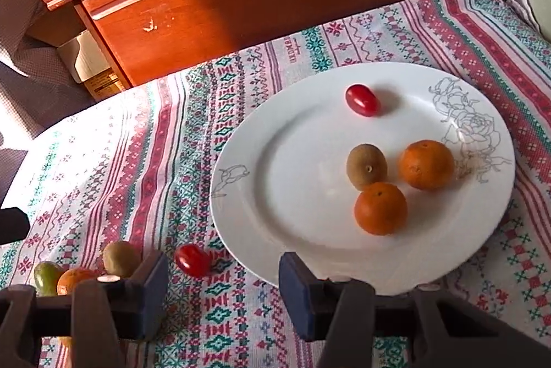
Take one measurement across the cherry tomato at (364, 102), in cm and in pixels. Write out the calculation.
Physical size ~ 3.0 cm
Opposite edges: (348, 86), (377, 115)
Size in the image = sqrt((377 - 348)**2 + (115 - 86)**2) = 41 px
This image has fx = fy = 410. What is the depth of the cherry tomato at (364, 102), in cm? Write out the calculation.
Depth = focal length * physical size / size in the image = 410 * 3.0 / 41 = 30.0 cm
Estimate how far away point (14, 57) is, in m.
0.555
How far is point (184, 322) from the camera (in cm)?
23.6
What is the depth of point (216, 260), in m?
0.261
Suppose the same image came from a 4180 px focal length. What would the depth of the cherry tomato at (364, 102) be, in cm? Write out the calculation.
Depth = focal length * physical size / size in the image = 4180 * 3.0 / 41 = 305.9 cm
